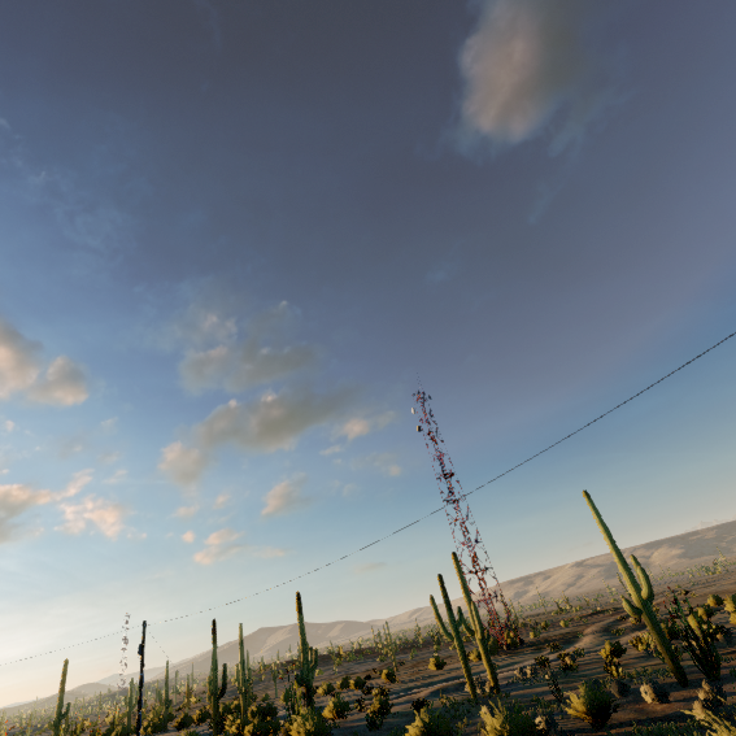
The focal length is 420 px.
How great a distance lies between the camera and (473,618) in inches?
1314

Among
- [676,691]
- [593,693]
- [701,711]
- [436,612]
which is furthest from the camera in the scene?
[436,612]

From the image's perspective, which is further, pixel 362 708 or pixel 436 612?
pixel 362 708

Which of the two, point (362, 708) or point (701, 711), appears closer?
point (701, 711)

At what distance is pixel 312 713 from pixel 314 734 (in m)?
5.97

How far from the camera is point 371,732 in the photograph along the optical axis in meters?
26.1

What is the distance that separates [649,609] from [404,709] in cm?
1999

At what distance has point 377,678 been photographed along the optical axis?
77243 millimetres

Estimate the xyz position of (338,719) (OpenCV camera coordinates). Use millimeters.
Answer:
(-2492, 28916, 33204)

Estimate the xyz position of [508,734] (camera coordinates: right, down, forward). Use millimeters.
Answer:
(5448, 14443, 16101)

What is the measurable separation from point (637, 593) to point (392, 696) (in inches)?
1191

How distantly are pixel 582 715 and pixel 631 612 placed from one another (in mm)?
7763

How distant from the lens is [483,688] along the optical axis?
105 feet

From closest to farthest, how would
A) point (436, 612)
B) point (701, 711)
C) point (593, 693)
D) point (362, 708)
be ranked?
point (701, 711) → point (593, 693) → point (436, 612) → point (362, 708)

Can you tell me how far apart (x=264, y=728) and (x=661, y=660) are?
1165 inches

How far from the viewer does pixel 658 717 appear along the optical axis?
698 inches

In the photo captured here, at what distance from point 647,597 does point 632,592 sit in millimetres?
732

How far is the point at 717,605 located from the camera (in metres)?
71.7

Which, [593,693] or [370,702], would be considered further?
[370,702]

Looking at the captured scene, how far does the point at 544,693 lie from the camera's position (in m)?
27.4

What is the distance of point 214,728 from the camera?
32.8 meters

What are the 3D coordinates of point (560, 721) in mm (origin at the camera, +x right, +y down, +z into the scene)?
(9369, 17464, 20254)

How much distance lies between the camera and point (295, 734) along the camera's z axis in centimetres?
2734
